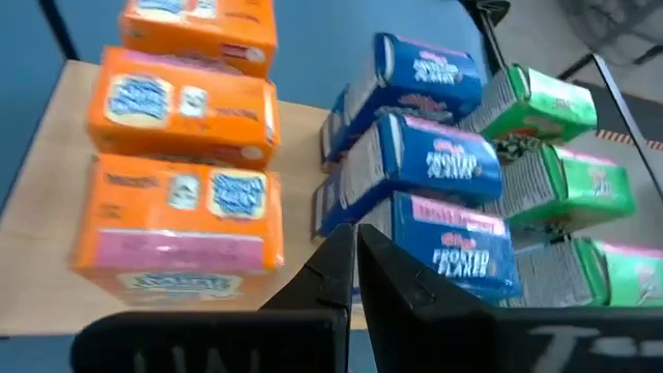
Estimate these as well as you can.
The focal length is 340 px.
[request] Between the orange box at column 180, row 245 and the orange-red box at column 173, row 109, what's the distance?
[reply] 5.5 cm
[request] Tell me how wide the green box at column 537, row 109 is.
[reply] 8.0 cm
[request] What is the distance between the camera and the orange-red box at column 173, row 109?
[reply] 13.5 cm
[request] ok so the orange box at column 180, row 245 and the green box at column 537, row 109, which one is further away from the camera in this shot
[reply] the green box
